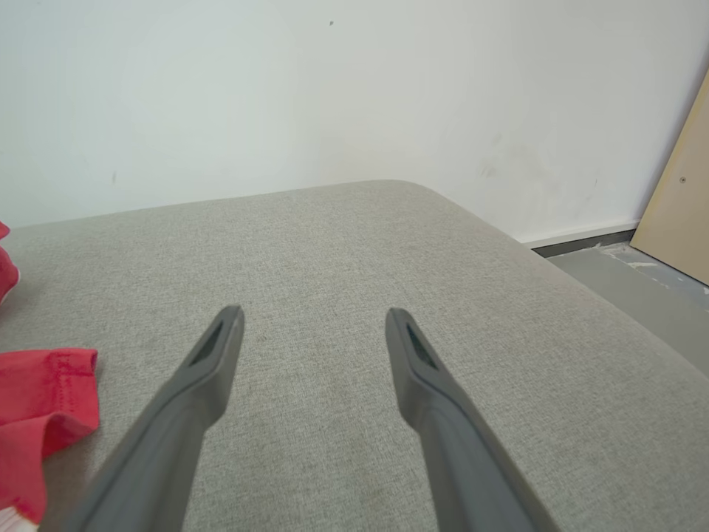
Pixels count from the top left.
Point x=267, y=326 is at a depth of 9 in.
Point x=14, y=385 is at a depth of 7 in.
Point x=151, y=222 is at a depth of 14 in.
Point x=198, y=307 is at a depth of 10 in.
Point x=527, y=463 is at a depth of 7 in.
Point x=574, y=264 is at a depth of 41 in.
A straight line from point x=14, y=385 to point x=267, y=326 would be 5 in long.
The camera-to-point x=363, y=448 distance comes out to 7 in.
